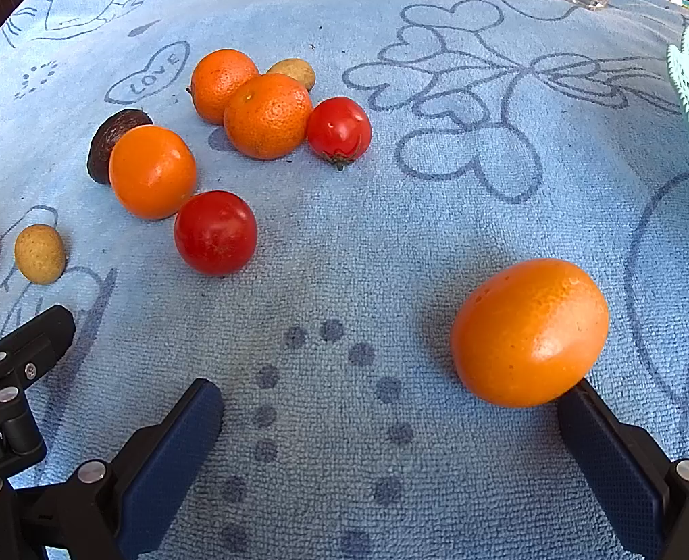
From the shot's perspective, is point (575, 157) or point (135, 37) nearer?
point (575, 157)

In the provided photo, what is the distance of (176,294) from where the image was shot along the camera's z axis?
13.9 centimetres

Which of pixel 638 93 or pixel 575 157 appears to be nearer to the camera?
pixel 575 157

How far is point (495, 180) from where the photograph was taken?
0.150 m

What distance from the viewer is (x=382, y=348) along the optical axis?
118mm

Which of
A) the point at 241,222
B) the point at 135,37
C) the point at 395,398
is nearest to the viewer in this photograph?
the point at 395,398

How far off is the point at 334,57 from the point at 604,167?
6.38 inches

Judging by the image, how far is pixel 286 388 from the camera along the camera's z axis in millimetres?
115

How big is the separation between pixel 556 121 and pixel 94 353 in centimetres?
21.7

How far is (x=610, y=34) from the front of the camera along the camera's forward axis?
22.1cm

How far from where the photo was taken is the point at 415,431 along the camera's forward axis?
102 mm

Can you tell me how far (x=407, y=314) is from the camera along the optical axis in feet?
0.406

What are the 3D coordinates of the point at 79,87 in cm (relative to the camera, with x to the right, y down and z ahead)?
(-22.2, -15.3, 26.3)

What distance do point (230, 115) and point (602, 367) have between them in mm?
166

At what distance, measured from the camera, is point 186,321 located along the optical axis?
13.2 cm

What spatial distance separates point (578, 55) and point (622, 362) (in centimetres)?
20.8

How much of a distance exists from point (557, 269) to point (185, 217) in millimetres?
114

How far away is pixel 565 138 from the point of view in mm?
160

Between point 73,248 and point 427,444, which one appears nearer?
point 427,444

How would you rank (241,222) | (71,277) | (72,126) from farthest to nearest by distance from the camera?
(72,126)
(71,277)
(241,222)

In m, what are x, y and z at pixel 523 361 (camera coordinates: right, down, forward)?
(0.039, 0.018, 0.085)

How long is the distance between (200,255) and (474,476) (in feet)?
0.342

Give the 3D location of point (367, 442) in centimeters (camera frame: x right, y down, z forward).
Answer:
(0.5, 4.2, 10.2)
